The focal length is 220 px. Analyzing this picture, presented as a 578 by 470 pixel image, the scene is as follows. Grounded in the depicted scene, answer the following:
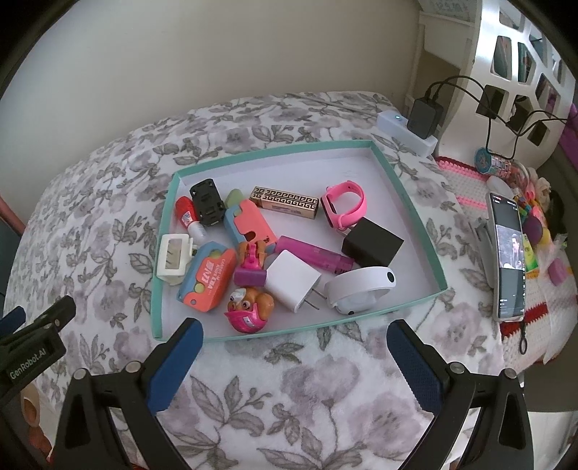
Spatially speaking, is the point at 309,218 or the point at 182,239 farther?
the point at 309,218

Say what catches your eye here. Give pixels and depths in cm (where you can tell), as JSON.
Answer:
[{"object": "white plug", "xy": [292, 280], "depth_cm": 19.4}, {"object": "pink watch", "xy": [343, 209]}, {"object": "white band", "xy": [361, 289]}, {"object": "black toy car", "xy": [206, 202], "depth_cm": 24.7}, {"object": "gold patterned case", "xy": [285, 202], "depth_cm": 24.8}, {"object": "black adapter", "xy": [422, 118], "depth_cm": 26.2}]

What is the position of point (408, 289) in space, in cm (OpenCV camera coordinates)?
(12.1, 3.7, 21.1)

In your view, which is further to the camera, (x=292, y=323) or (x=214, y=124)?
(x=214, y=124)

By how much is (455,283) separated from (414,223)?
89 mm

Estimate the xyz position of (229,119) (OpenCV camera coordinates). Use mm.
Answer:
(-131, -282, 387)

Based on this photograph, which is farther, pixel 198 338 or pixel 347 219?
pixel 347 219

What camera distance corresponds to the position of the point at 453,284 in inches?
8.26

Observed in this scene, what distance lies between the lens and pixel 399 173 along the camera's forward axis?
0.290 meters

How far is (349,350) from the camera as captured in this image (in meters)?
0.190

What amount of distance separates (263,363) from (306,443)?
0.297 ft

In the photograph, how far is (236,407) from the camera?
16.8 centimetres

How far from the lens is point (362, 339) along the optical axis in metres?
0.193

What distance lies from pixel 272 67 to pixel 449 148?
0.434m

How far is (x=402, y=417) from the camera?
0.497ft

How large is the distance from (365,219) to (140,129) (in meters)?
0.624

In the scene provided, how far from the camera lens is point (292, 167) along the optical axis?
29.7 centimetres

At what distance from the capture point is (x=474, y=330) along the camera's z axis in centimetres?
18.2
